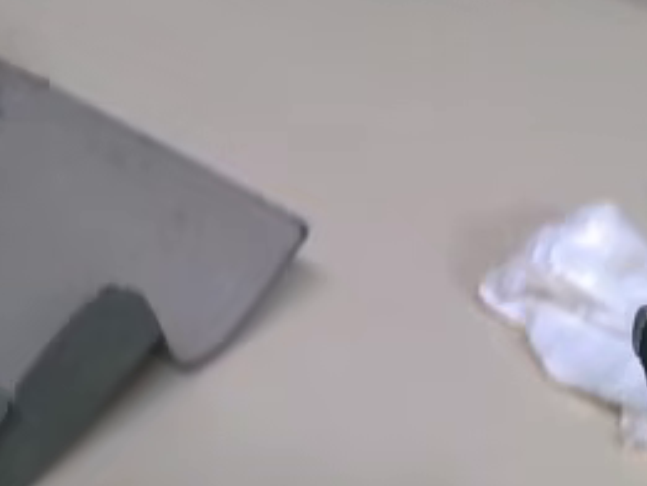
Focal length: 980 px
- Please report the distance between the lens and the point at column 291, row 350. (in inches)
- 10.9 inches
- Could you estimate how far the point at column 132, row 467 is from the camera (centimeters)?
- 23.1 centimeters
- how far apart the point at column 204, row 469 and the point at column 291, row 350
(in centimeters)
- 5.1 centimeters
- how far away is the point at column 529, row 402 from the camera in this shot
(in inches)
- 11.0 inches
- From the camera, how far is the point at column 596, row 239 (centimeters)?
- 32.5 centimeters
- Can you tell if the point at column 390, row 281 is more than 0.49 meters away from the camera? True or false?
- false
